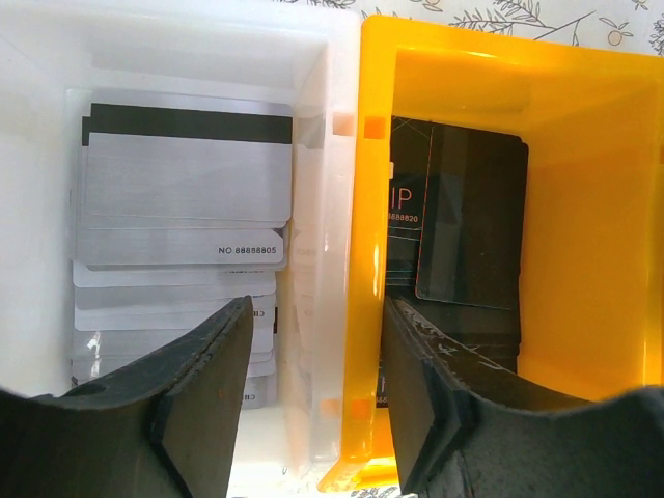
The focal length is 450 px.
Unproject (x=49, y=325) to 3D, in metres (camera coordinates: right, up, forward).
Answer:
(-0.112, -0.030, 0.173)

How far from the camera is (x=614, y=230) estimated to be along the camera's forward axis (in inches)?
7.09

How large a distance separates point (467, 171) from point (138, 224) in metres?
0.158

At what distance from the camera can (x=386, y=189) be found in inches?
5.54

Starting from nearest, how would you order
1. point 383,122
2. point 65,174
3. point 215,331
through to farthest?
point 215,331 → point 383,122 → point 65,174

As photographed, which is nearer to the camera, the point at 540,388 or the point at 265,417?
the point at 540,388

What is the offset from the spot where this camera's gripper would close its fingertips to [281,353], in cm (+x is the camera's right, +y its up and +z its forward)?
(-1.9, -2.8, 5.8)

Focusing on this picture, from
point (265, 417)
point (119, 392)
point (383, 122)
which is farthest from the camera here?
point (265, 417)

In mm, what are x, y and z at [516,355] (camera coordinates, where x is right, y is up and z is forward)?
(95, -55, 229)

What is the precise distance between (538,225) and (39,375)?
9.05 inches

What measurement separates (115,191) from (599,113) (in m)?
0.208

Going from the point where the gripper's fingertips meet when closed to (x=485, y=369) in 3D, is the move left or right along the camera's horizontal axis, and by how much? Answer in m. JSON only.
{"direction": "right", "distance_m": 0.034}

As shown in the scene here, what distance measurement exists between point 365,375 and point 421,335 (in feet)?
0.138

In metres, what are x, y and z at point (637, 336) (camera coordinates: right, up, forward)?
(0.116, -0.033, 0.170)

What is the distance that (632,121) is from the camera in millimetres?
172

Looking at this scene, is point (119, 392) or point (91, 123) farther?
point (91, 123)

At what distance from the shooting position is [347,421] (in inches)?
5.64

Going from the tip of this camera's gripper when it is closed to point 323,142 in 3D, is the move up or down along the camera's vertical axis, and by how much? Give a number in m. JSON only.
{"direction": "up", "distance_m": 0.054}

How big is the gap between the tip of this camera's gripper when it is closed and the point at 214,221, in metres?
0.078

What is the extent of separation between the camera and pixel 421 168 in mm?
217

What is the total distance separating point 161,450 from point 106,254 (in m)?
0.154

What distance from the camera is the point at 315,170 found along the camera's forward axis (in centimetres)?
15.1

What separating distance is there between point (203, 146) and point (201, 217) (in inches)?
1.24

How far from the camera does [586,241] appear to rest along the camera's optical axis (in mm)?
193

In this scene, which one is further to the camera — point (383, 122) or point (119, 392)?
point (383, 122)

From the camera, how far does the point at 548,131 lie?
0.213m

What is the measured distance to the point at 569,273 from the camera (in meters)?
0.202
